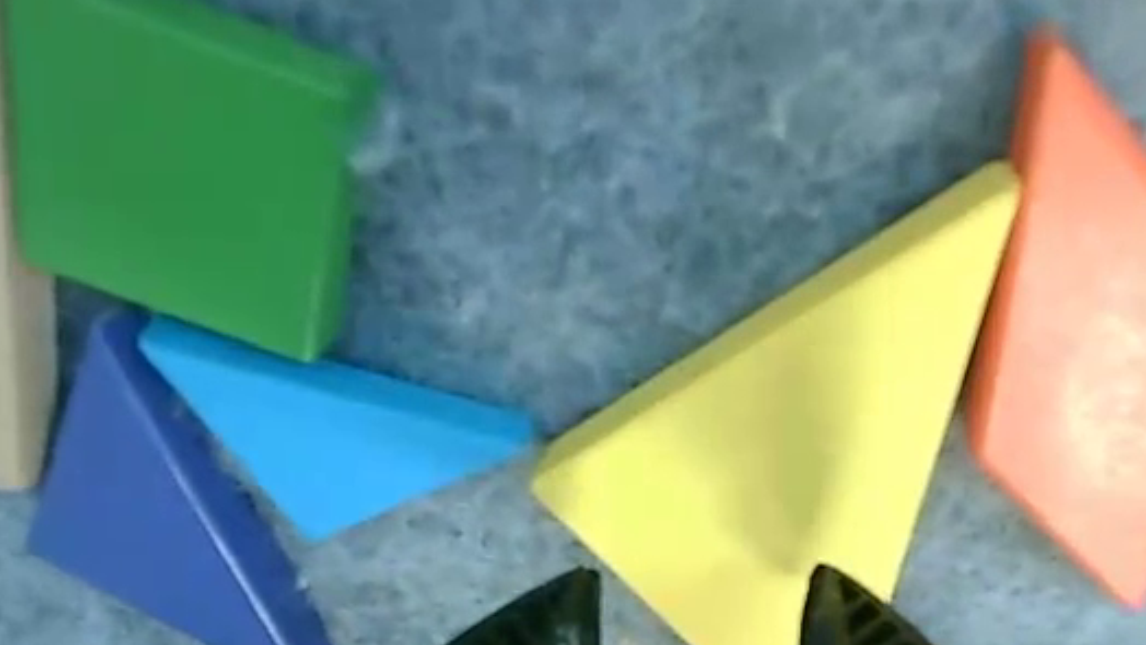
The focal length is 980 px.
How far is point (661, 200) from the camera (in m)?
0.115
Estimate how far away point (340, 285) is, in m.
0.119
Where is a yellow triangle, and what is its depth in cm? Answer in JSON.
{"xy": [777, 453], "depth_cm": 12.4}
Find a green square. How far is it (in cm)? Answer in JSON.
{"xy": [184, 136], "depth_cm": 10.6}
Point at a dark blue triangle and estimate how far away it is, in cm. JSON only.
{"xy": [141, 514], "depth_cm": 13.9}
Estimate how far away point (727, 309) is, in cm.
12.2
